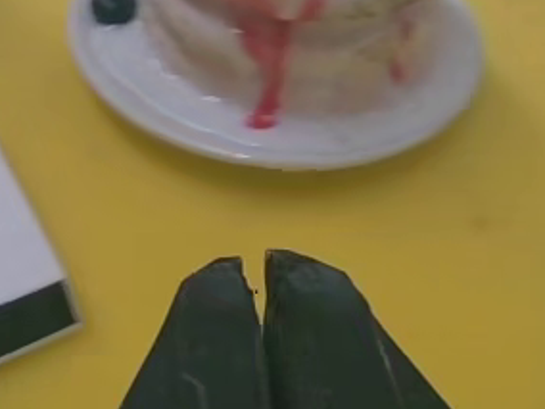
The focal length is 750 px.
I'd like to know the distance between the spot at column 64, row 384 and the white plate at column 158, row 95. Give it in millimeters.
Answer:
Around 82 millimeters
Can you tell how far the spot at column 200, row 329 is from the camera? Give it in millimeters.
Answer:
Around 76 millimeters
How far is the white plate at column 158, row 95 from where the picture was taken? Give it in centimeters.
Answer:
Around 20.0 centimeters
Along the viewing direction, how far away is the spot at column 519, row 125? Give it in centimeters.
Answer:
Around 22.8 centimeters
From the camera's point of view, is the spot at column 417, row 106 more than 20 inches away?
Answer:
No
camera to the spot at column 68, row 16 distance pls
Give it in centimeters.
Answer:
Around 21.6 centimeters
